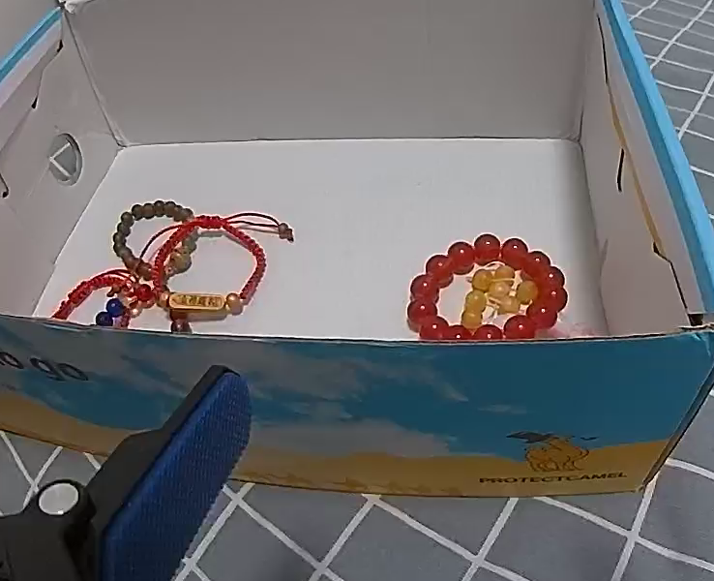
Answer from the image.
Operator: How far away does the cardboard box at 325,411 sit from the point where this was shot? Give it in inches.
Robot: About 6.8 inches.
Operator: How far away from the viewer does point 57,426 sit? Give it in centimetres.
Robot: 24.3 centimetres from the camera.
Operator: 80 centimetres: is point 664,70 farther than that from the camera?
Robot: no
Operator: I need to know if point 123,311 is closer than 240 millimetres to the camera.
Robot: no
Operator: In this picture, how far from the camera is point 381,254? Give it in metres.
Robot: I'd estimate 0.309 metres.
